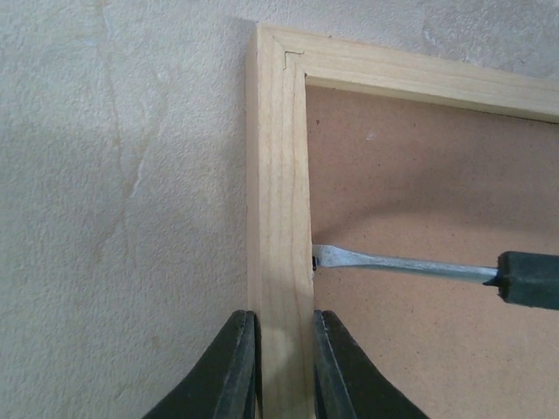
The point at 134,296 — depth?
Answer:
3.6 inches.
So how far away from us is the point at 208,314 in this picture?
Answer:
3.8 inches.
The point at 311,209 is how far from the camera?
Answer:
4.1 inches.
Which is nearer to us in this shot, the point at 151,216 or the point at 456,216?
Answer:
The point at 151,216.
